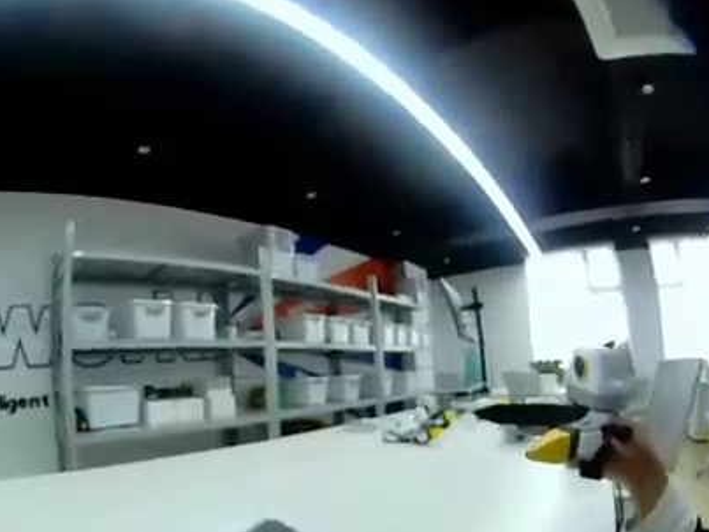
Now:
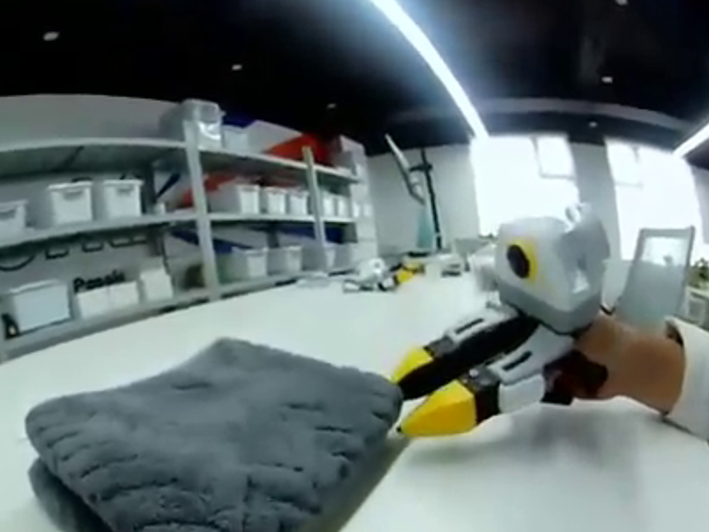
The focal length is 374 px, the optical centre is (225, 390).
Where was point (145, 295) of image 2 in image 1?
[209, 412]
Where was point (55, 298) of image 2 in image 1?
[126, 403]
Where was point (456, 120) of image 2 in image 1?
[511, 242]
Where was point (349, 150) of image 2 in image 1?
[412, 276]
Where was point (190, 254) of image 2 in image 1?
[256, 377]
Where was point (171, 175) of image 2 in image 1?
[245, 296]
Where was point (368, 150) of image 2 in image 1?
[431, 274]
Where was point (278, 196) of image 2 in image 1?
[342, 326]
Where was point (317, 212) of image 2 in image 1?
[378, 342]
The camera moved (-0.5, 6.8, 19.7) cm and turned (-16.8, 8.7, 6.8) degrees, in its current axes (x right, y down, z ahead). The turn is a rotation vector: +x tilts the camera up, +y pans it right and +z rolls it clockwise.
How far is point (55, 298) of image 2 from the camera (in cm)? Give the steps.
In image 1: (126, 403)
Lens distortion: too large to triangulate
Depth ≈ 227.3 cm
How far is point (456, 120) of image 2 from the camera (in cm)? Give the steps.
In image 1: (511, 242)
Lens distortion: too large to triangulate
Depth ≈ 361.6 cm
